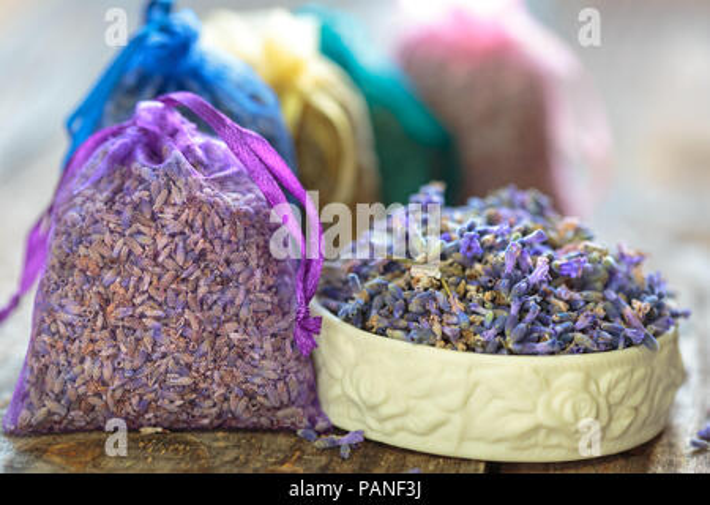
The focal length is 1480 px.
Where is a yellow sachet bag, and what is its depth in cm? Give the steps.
Pixel: (306, 100)
Endpoints: (248, 13), (376, 201)
Size in the image = √((376 - 248)² + (201 - 13)²) = 227 px
Physical size ≈ 6.4 cm
Distance from the camera = focal length × physical size / size in the image = 1480 × 6.4 / 227 = 41.7 cm
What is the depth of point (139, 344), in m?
0.315
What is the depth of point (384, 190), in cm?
44.9
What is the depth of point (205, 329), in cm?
31.7
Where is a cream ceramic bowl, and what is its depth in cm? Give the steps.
Pixel: (496, 396)
Endpoints: (319, 384), (669, 409)
Size in the image = √((669 - 319)² + (409 - 384)²) = 351 px
Physical size ≈ 7.5 cm
Distance from the camera = focal length × physical size / size in the image = 1480 × 7.5 / 351 = 31.6 cm
